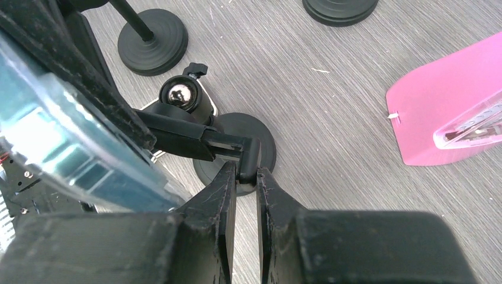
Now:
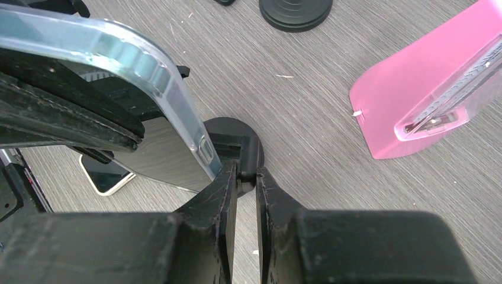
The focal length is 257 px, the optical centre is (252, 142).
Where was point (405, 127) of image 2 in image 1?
[446, 135]
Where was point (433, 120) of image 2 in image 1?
[478, 131]
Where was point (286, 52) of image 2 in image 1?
[324, 46]
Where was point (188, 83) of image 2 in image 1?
[222, 69]
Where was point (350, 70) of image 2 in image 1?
[390, 71]
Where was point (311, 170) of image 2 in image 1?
[337, 168]
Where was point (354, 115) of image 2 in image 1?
[390, 117]
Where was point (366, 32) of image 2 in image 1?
[412, 32]
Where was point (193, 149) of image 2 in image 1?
moved
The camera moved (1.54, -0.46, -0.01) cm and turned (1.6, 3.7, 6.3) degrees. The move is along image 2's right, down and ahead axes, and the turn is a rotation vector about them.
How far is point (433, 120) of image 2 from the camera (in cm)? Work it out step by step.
Same point in image 1: (478, 131)
Lens distortion: small
With the camera's turn undone = (478, 131) rotated by (-1.6, -3.7, -6.3) degrees = (448, 116)
Disparity in x = 448 - 433 = 15 px
Pixels from centre = 448 - 252 = 196 px
Depth = (focal length · move right - pixels from centre · move ahead) / disparity = (257 · 1.54 - 196 · (-0.01)) / 15 = (395.78 - (-1.96)) / 15 = 397.74 / 15 = 26.5 cm
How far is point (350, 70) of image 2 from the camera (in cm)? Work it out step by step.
Same point in image 1: (390, 71)
Lens distortion: small
With the camera's turn undone = (390, 71) rotated by (-1.6, -3.7, -6.3) degrees = (361, 67)
Disparity in x = 361 - 350 = 11 px
Pixels from centre = 361 - 252 = 109 px
Depth = (focal length · move right - pixels from centre · move ahead) / disparity = (257 · 1.54 - 109 · (-0.01)) / 11 = (395.78 - (-1.09)) / 11 = 396.87 / 11 = 36.1 cm
